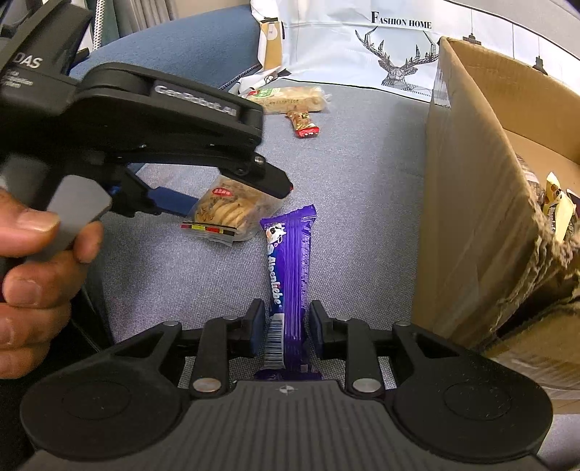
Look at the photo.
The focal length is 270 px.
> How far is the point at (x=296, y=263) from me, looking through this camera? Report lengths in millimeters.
The depth is 145 millimeters.
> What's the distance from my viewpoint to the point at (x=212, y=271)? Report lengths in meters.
Around 0.189 meters.
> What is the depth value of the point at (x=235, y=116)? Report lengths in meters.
Around 0.104 meters.
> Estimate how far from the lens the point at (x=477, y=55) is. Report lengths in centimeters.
The depth is 20.2 centimeters.
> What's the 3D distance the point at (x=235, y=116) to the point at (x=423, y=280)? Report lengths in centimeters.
roughly 13.7 centimeters
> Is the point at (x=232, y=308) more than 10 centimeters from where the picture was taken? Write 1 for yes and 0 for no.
1
